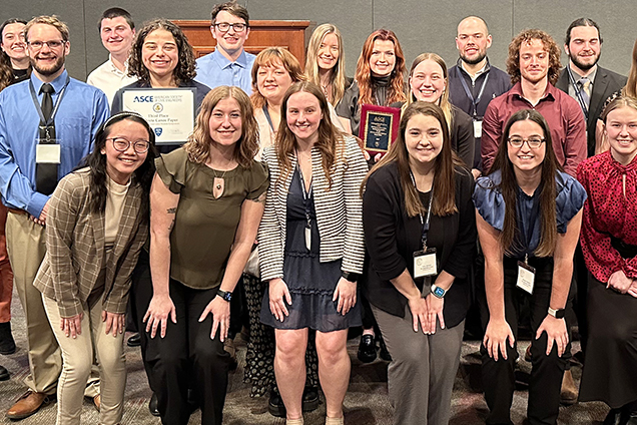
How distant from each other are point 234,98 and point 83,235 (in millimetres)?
736

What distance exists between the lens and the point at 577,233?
2.74 metres

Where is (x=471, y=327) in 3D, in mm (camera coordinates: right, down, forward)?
(819, 612, 3925)

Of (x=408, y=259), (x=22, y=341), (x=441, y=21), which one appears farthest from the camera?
(x=441, y=21)

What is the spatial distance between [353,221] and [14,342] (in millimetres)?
2416

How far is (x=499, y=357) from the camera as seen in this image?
9.24 feet

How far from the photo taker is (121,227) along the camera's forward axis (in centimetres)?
282

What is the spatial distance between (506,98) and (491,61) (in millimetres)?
3220

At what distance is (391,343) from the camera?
2.80 metres

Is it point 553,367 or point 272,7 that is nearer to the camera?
point 553,367

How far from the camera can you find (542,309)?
2.84m

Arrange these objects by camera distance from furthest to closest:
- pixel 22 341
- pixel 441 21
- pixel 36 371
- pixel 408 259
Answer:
pixel 441 21 → pixel 22 341 → pixel 36 371 → pixel 408 259

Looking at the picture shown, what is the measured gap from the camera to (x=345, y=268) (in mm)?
2866

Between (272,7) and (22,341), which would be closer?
(22,341)

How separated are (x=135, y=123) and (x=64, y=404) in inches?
42.5

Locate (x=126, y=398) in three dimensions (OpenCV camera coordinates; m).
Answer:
(-0.87, 0.85, 3.56)

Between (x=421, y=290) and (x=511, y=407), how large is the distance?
810mm

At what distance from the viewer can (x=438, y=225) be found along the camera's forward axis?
9.01ft

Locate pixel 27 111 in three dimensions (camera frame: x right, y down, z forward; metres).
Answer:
(-1.24, -0.44, 3.31)

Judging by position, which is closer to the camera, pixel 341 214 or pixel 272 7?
pixel 341 214

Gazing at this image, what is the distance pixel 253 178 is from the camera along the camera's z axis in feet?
9.36

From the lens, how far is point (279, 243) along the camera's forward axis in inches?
114

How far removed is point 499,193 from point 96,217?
1.48 m
